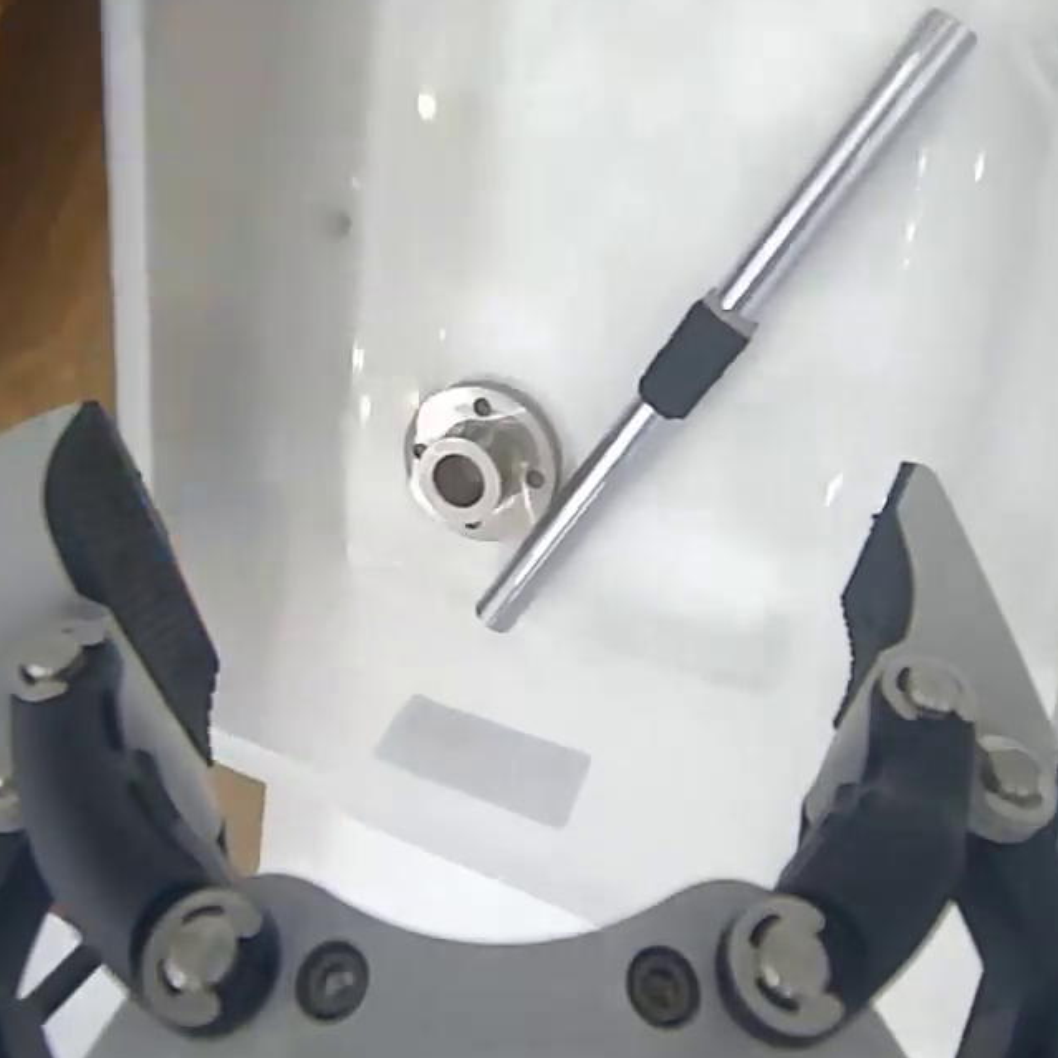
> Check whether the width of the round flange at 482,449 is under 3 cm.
No.
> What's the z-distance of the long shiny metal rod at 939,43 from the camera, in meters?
Somewhere near 0.195 m.
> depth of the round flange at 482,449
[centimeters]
Roughly 25.9 cm.
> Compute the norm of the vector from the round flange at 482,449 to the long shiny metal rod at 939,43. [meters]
About 0.166 m, straight-line.
